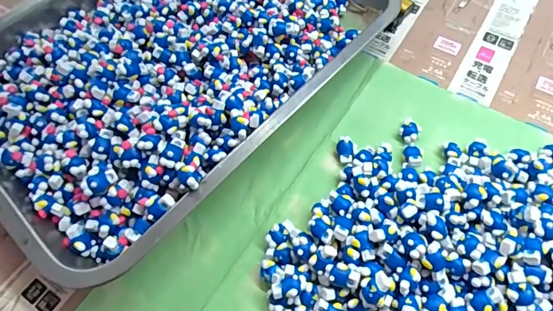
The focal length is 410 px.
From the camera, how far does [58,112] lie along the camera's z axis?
0.316 m

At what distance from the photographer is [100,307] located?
297mm

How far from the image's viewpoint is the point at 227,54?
345mm

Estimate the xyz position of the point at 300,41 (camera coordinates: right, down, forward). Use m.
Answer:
(0.022, -0.100, 0.350)

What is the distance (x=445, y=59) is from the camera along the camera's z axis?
14.03 inches

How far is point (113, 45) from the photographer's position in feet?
1.136

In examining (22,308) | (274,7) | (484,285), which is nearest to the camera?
(484,285)

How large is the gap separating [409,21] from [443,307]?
0.264 metres

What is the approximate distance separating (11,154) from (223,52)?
171mm

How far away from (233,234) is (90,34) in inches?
8.50

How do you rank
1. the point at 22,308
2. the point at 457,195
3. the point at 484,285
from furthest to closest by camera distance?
the point at 22,308, the point at 457,195, the point at 484,285

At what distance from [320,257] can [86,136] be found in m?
0.184

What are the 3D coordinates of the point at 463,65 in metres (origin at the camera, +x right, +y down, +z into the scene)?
(0.172, -0.082, 0.353)

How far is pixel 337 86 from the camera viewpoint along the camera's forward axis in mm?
352

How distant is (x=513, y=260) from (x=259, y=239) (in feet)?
0.545

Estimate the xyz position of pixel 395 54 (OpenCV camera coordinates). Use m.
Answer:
(0.112, -0.094, 0.365)

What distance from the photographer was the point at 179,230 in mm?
313

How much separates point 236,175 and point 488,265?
0.607 feet

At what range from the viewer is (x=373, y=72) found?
0.357 meters

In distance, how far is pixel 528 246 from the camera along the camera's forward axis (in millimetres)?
244

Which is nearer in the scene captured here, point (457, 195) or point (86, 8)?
point (457, 195)

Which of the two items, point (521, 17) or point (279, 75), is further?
point (521, 17)

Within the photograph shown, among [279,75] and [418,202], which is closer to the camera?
[418,202]
